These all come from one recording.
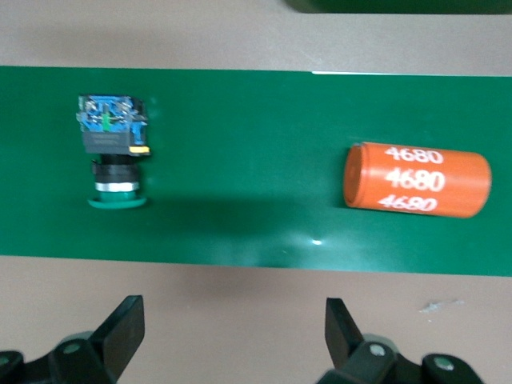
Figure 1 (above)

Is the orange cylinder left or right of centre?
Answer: right
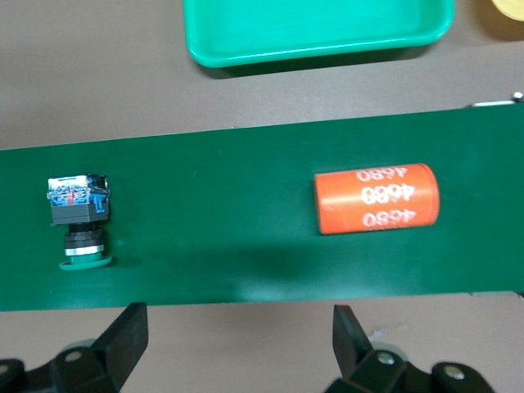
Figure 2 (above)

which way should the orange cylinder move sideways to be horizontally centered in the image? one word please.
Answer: left
